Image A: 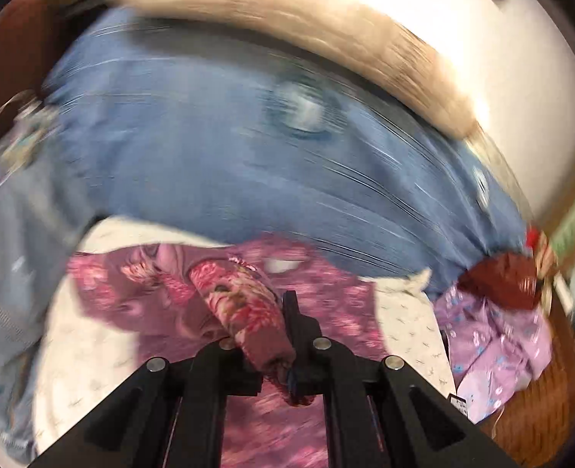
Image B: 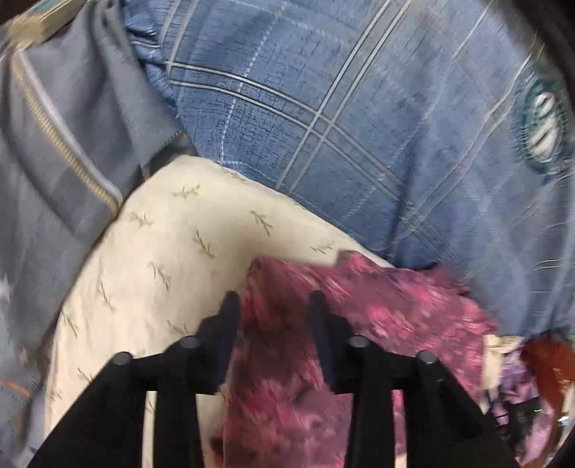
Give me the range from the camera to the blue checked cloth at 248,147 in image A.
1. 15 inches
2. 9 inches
1
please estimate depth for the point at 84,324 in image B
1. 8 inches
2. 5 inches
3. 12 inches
2
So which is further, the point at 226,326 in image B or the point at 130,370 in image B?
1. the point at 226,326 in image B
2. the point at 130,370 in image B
1
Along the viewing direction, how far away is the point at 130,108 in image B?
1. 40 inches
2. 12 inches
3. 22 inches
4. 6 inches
4
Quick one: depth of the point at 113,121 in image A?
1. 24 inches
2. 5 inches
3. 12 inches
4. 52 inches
3
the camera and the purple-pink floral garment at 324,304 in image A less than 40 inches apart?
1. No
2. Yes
2
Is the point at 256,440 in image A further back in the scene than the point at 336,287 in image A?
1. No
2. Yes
1
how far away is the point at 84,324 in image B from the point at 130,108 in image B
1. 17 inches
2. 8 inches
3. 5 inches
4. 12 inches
2
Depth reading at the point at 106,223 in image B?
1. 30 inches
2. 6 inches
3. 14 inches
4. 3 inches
2
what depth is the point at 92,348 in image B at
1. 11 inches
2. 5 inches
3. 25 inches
2
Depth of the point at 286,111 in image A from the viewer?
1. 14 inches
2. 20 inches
1
